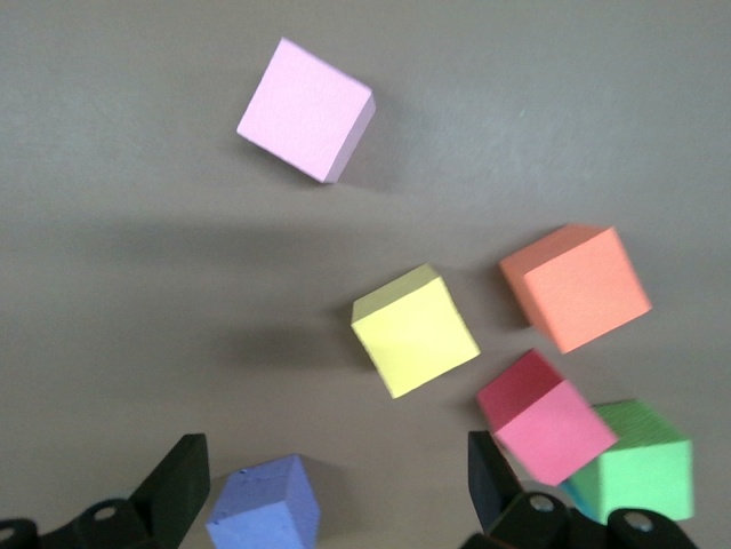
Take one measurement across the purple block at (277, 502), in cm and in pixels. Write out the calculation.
Real span ≈ 7.8 cm
Endpoints: (216, 502), (315, 502)
Span in the image = 315 - 216 = 99 px
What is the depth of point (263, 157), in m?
0.323
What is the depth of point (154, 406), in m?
0.363
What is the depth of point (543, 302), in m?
0.277
